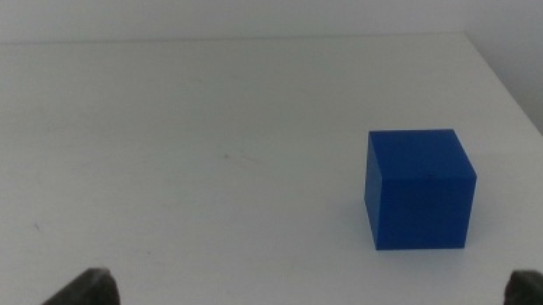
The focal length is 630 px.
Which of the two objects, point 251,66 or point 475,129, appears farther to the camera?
point 251,66

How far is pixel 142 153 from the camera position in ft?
1.504

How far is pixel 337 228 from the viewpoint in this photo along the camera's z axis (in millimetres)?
384

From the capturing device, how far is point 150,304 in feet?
1.100

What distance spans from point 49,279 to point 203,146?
15.3 cm

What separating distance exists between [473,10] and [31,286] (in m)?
0.485

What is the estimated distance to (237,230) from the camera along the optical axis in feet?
1.261

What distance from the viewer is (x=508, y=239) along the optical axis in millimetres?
370

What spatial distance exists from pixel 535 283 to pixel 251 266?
0.849 ft

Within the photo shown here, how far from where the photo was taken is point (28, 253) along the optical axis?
1.212 ft

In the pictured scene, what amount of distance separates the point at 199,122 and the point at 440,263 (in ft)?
0.729

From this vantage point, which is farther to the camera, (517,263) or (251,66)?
(251,66)

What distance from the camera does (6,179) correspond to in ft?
1.422

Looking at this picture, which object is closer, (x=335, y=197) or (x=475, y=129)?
(x=335, y=197)

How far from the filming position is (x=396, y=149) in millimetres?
363

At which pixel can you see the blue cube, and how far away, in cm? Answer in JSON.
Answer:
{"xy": [419, 189], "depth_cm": 34.1}

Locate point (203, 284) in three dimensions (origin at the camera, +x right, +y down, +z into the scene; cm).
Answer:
(-3.7, 7.2, 34.6)

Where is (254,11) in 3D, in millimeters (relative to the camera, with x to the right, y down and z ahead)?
(-17, -139, 626)
